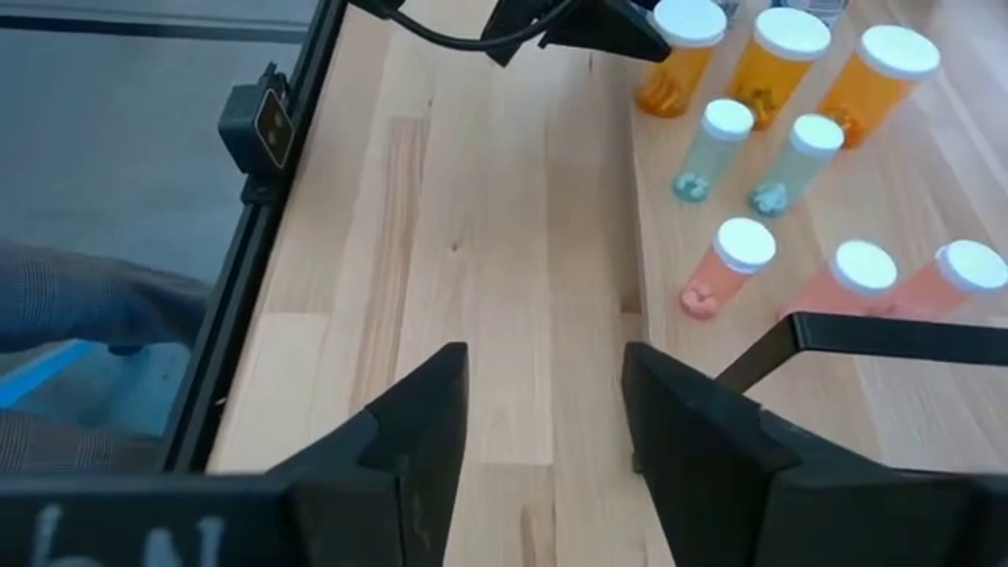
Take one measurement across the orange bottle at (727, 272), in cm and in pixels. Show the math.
True size ≈ 2.3 cm
Opposite edges: (707, 252), (740, 285)
Size in the image = sqrt((740 - 707)^2 + (285 - 252)^2) = 47 px
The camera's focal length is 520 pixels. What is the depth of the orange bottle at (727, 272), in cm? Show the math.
Distance = focal length * true size / size in the image = 520 * 2.3 / 47 = 25.4 cm
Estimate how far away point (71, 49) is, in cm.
176.5
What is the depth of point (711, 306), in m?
0.274
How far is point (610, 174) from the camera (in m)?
0.396
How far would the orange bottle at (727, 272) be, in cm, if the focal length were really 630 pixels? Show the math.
Distance = focal length * true size / size in the image = 630 * 2.3 / 47 = 30.8 cm
